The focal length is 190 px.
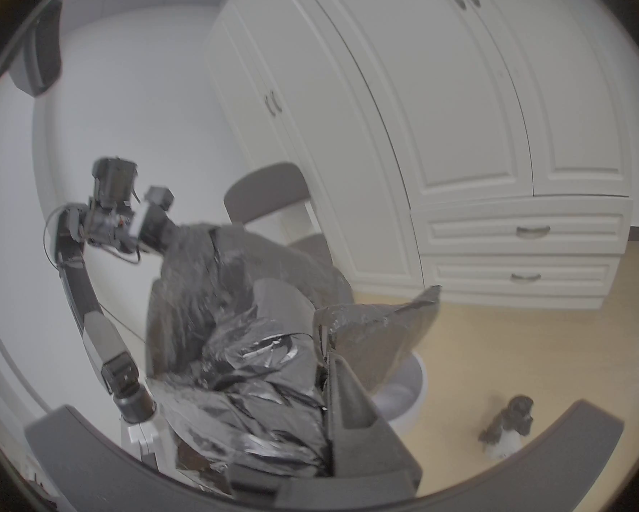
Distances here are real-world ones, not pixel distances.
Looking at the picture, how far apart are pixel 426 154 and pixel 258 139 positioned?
79.0 centimetres

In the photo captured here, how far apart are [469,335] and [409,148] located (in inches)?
26.78

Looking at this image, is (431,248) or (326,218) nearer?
(431,248)

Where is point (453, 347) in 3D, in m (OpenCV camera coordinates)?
(0.478, 0.323, 0.536)

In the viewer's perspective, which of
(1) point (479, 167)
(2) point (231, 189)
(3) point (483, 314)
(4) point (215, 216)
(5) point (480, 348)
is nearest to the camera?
(1) point (479, 167)

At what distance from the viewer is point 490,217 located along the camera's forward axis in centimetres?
43.9

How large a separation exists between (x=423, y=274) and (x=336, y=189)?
508 millimetres

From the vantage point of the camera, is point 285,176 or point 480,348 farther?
point 285,176

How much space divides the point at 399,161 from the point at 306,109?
1.347ft

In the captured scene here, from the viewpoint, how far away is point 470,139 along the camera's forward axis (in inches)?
14.81

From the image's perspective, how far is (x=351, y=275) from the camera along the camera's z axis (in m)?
1.005

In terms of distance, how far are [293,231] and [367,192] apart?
1.801 feet

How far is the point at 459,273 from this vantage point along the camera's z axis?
60.6 centimetres

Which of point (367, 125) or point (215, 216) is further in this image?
point (215, 216)

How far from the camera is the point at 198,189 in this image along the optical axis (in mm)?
921

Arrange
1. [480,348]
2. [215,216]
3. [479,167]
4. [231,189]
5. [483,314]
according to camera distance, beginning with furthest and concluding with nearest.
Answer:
[215,216] > [231,189] > [483,314] > [480,348] > [479,167]

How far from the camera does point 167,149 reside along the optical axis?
76.0 cm

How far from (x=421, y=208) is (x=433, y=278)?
30.2 centimetres

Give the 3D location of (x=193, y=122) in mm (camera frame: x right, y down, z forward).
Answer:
(-719, -766, 801)

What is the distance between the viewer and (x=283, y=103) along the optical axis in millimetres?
650

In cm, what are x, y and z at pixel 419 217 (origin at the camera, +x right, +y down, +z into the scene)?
(34.7, -13.5, 59.6)

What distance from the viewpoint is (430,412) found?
394 millimetres

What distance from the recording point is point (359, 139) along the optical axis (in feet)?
1.895
